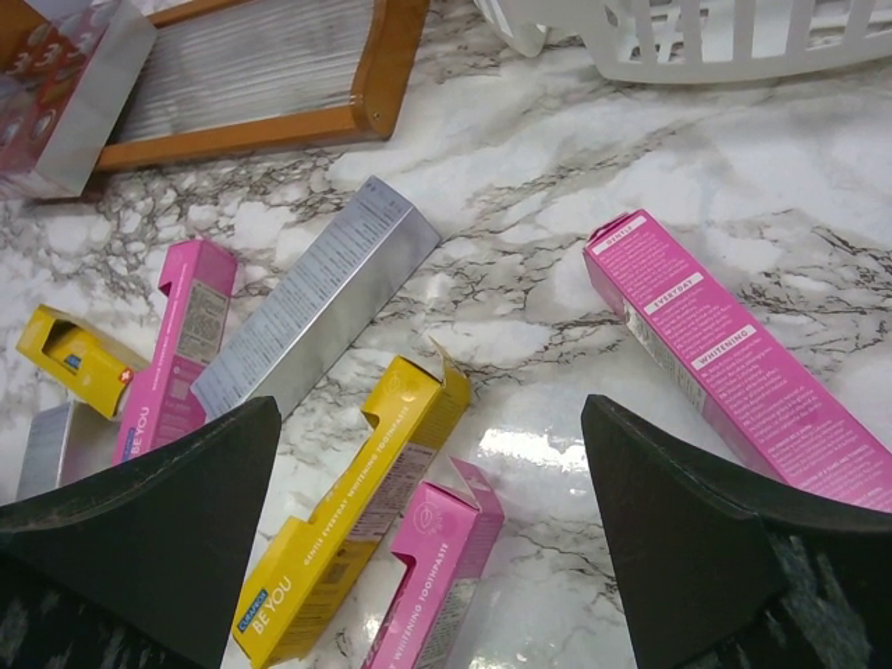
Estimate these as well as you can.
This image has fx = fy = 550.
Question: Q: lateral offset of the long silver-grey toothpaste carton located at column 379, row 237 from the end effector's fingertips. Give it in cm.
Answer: Around 3.1 centimetres to the left.

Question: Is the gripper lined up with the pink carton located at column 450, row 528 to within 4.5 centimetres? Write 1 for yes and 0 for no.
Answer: 0

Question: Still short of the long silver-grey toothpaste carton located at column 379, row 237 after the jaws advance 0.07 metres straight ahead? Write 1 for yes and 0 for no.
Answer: 1

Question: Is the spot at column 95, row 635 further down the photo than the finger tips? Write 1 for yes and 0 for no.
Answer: 1.

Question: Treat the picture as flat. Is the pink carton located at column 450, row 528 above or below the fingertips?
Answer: The pink carton located at column 450, row 528 appears below the fingertips in the picture.

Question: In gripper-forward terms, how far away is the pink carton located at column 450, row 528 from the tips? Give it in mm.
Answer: Approximately 6 millimetres.

